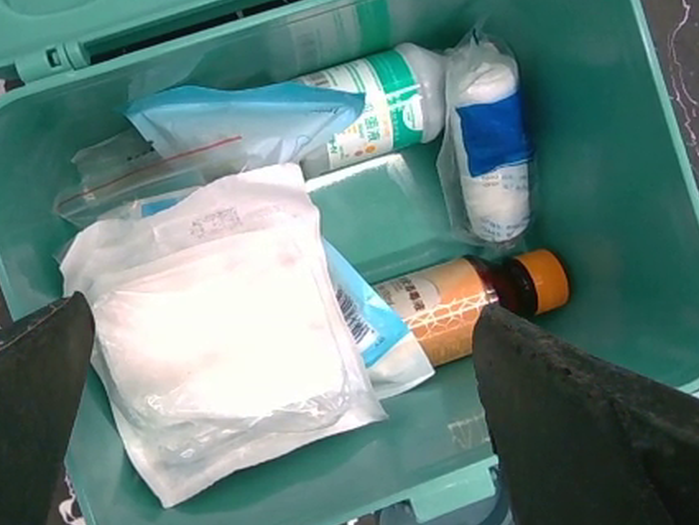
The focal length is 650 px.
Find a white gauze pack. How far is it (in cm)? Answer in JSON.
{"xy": [217, 343], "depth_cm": 22.0}
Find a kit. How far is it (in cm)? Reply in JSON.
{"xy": [627, 160], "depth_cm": 22.9}
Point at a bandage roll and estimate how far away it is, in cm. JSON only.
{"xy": [490, 145], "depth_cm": 27.3}
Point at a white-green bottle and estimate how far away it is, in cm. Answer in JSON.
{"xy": [380, 102], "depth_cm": 27.6}
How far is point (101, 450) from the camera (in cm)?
21.7
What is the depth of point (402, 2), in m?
0.22
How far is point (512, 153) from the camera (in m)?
0.28
